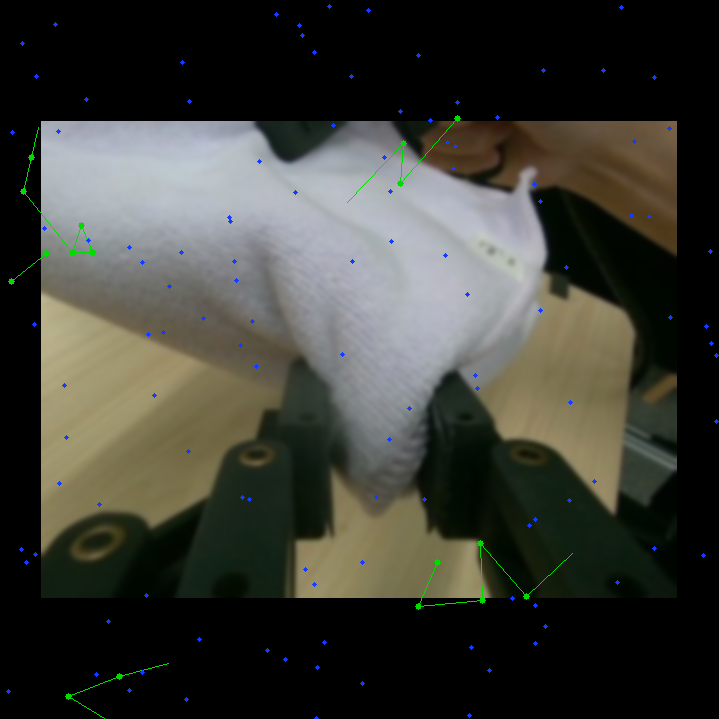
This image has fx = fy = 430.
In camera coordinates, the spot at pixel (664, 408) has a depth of 1.463 meters.
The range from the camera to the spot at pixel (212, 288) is 0.099 meters.
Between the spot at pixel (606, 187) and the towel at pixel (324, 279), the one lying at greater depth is the spot at pixel (606, 187).
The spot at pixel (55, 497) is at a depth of 0.224 meters.
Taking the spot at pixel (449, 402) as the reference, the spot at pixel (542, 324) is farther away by 0.358 meters.
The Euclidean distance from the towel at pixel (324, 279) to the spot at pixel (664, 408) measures 1.700 meters.
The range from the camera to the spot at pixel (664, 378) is 1.445 meters.
